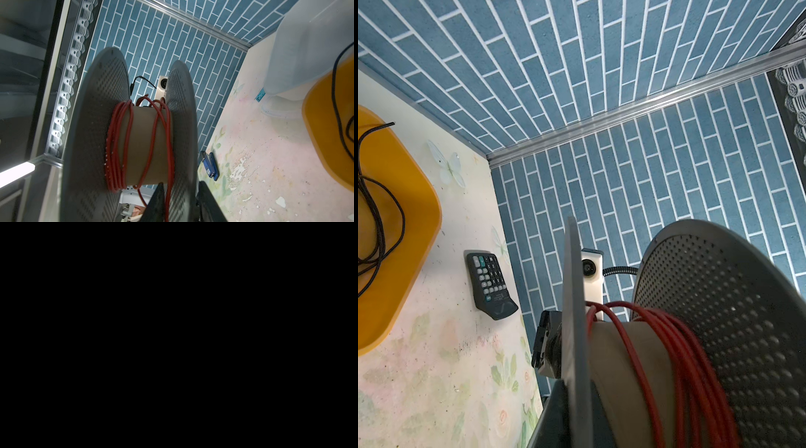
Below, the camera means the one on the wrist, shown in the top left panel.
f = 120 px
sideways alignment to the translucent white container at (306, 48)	326mm to the right
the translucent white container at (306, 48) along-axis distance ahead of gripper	291mm
